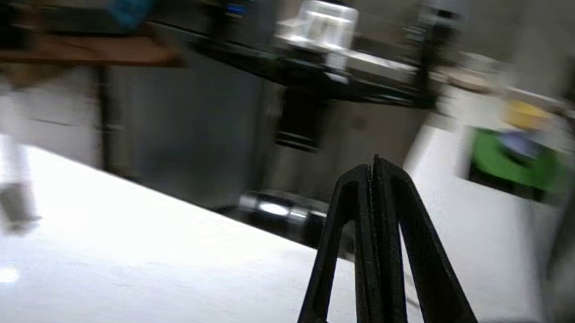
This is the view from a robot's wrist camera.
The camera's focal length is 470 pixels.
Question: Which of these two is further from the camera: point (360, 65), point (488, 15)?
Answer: point (488, 15)

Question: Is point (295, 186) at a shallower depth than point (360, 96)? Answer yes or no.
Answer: no

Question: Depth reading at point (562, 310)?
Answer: 1.5 ft

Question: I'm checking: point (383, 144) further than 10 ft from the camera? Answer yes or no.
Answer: no

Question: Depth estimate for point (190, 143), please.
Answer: 6.2 ft

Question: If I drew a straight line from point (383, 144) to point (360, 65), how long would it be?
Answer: 1.1 ft

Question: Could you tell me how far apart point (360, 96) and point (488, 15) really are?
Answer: 3.0 ft

